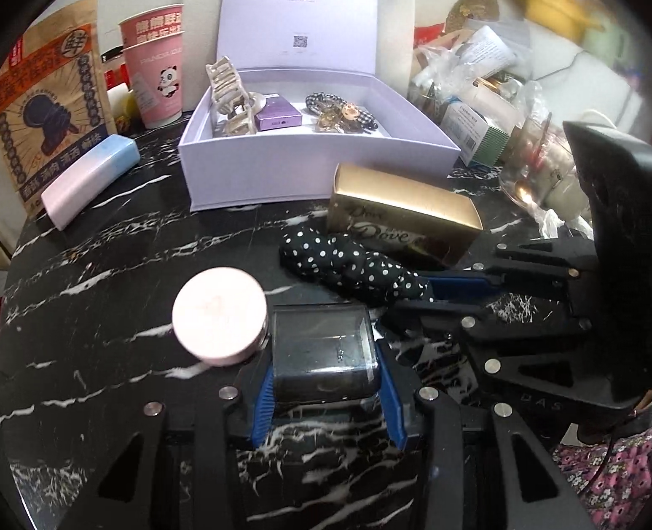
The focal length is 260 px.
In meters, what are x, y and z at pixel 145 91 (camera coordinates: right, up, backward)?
(-0.230, 0.227, -0.214)

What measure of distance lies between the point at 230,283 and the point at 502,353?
138 millimetres

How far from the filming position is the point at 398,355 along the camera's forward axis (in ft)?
0.466

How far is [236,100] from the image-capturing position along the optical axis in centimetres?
21.5

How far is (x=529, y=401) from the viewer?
0.210ft

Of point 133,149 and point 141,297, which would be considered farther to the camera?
point 133,149

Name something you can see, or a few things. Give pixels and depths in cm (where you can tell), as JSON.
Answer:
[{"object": "open lilac box", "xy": [318, 169], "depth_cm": 18.3}, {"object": "brown snack bag", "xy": [44, 114]}, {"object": "round pink compact", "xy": [221, 316], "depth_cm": 11.8}, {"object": "dark smoky square case", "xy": [322, 354], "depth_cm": 10.0}, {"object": "glass jar", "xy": [546, 169]}]

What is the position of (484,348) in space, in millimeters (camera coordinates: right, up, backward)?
(71, -36, -95)

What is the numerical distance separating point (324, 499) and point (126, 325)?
153 millimetres

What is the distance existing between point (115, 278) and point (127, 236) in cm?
3.9

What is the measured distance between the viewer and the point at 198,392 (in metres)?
0.114

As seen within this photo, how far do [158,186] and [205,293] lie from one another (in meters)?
0.150

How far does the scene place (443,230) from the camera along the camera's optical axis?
0.154 m

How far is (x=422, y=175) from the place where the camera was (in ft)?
0.680

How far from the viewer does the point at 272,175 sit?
178 mm

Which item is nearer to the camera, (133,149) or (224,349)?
(224,349)

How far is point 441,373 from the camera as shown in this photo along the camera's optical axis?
0.452ft

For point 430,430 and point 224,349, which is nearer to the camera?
point 430,430
